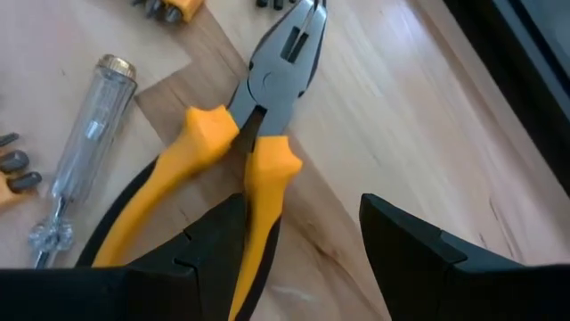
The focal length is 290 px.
Depth-wise, along the approach, the pliers at x=283, y=61 lies in front of the fingers by 0.019 m.
The gripper is lined up with the pliers at x=283, y=61 once it moves 0.010 m left and 0.051 m up.
